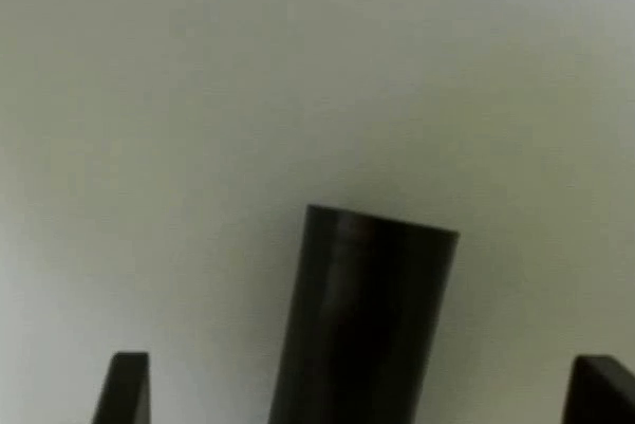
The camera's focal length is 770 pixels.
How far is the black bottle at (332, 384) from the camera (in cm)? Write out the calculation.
Physical span: about 3.9 cm
Edge pixels: (278, 373), (417, 401)
Span in the image = sqrt((417 - 278)^2 + (401 - 373)^2) = 142 px
Distance from the camera = focal length * physical span / span in the image = 770 * 3.9 / 142 = 21.1 cm
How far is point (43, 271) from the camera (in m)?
0.23
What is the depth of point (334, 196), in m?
0.24
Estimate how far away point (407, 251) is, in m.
0.20
